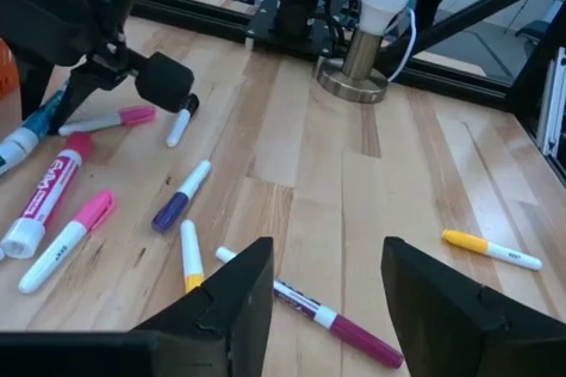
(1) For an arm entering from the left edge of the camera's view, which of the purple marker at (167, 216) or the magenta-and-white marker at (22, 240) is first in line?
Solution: The magenta-and-white marker.
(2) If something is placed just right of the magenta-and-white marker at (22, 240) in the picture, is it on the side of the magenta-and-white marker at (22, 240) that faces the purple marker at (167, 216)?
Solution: Yes.
